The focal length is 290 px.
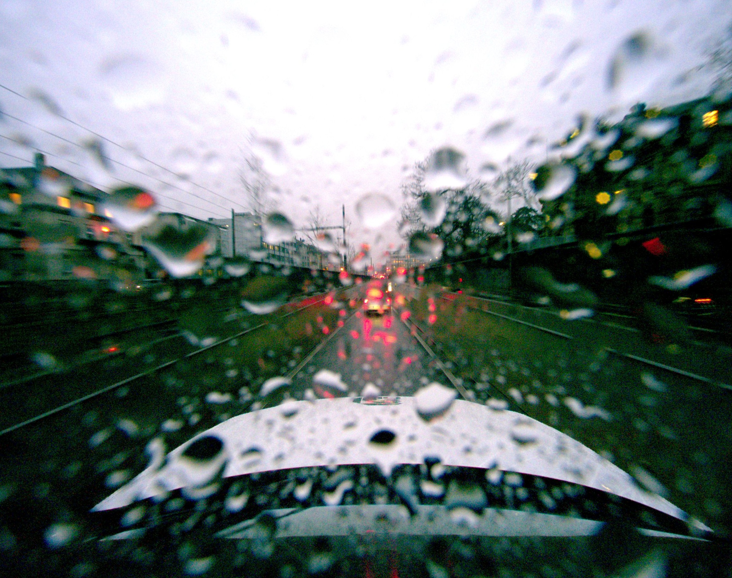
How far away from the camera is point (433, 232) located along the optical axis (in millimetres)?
48029

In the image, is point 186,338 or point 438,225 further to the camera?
point 438,225

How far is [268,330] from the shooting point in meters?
6.18

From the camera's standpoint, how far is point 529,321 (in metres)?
4.85

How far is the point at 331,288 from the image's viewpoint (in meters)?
16.0

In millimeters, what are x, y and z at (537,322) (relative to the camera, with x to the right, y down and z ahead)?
(2728, 520, 4585)

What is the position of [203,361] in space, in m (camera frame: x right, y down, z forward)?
(-2.12, 0.93, 3.90)

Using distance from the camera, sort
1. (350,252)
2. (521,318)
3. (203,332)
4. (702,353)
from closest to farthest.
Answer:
(203,332) → (521,318) → (702,353) → (350,252)

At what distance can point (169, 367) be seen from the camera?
10.9ft

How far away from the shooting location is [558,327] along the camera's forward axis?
4.07 metres

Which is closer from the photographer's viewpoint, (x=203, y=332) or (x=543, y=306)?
(x=203, y=332)

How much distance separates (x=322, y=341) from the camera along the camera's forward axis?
8371 mm

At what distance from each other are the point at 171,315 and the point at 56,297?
1.26 metres

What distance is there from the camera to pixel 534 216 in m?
35.9

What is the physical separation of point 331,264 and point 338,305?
128 ft

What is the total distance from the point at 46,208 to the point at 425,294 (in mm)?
43531

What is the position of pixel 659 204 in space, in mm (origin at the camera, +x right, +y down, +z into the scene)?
(36510, -10320, 35334)

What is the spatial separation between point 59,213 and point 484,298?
4837cm

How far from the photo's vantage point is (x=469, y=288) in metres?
8.71

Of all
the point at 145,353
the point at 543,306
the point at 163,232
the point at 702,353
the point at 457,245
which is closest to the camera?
the point at 145,353

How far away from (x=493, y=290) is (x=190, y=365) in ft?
20.3

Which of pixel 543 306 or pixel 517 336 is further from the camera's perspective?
pixel 517 336

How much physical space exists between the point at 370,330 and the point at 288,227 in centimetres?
2261
